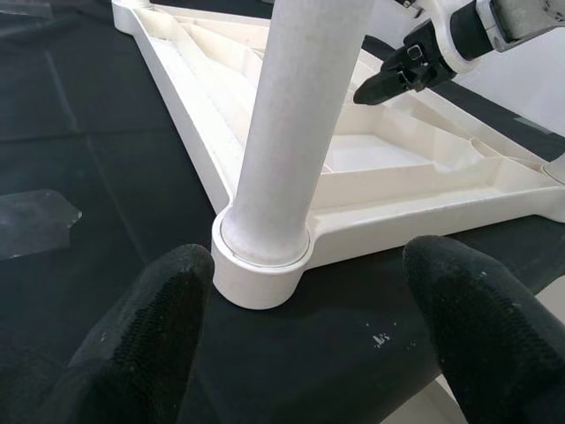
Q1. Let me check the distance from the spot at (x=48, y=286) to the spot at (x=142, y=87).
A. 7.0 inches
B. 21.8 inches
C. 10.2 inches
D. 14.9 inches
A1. C

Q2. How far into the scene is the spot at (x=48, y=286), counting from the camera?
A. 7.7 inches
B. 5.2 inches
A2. A

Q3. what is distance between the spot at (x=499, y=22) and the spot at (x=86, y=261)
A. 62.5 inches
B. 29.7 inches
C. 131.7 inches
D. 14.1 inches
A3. D

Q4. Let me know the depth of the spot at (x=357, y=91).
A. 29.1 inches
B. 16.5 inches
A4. B

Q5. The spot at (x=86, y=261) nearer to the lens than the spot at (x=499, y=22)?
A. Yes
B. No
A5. A

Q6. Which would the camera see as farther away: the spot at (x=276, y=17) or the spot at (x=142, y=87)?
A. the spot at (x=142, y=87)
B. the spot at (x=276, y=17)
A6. A

